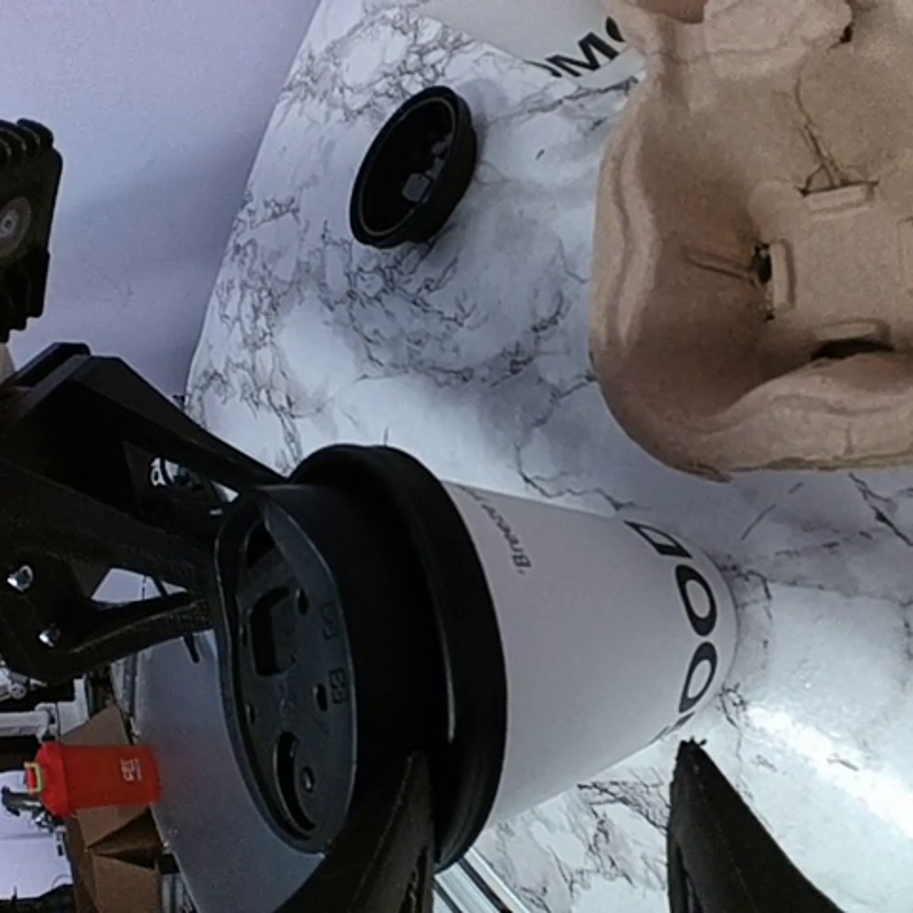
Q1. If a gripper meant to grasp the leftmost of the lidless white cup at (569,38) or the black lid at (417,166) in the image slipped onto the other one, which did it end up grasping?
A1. the lidless white cup

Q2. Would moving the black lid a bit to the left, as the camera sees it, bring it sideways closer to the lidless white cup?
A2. no

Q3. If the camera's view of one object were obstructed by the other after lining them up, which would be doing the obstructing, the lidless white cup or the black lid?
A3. the lidless white cup

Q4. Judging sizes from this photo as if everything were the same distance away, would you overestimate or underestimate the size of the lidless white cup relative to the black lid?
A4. overestimate

